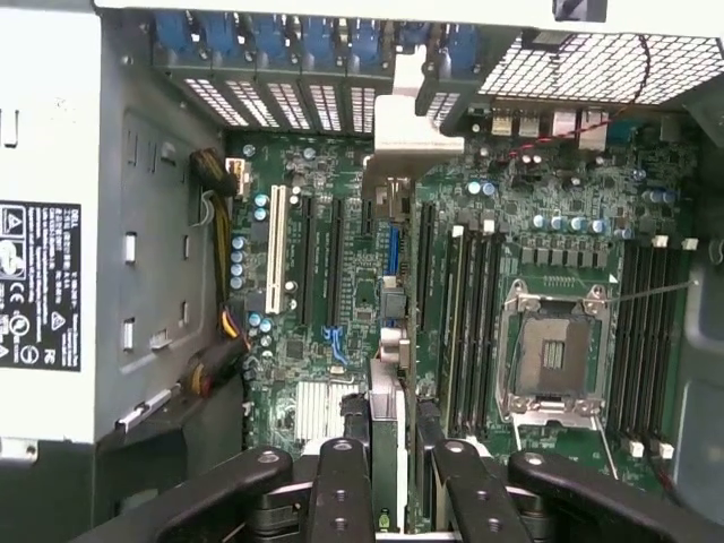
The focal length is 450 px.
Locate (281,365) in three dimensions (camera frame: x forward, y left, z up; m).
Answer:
(0.313, 0.056, -0.063)

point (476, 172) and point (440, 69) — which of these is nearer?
point (440, 69)

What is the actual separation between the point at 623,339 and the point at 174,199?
0.998 ft

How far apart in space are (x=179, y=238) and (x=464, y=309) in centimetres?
18.8

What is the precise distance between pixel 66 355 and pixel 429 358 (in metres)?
0.218

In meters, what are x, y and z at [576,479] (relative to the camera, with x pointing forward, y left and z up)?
(0.091, -0.045, -0.042)

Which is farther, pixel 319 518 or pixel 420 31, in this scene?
pixel 420 31

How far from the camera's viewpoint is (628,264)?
0.305 meters

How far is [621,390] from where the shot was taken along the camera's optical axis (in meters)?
0.313

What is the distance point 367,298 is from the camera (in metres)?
0.311

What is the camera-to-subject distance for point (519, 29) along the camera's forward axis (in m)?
0.172

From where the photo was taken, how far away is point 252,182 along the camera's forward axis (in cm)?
30.6

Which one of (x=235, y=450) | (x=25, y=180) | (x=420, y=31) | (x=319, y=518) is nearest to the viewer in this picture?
(x=319, y=518)

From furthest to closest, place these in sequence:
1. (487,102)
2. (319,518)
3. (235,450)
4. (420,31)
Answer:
1. (235,450)
2. (487,102)
3. (420,31)
4. (319,518)

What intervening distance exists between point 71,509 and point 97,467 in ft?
0.061

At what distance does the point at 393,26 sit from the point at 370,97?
0.043m

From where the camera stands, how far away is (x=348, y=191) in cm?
30.7

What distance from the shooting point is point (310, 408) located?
0.311 m

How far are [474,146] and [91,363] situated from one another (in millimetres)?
257

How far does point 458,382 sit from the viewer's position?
312 millimetres

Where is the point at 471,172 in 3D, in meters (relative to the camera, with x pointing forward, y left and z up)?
(0.306, -0.076, 0.072)

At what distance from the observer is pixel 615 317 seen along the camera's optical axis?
311 millimetres

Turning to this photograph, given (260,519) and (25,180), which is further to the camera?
(25,180)
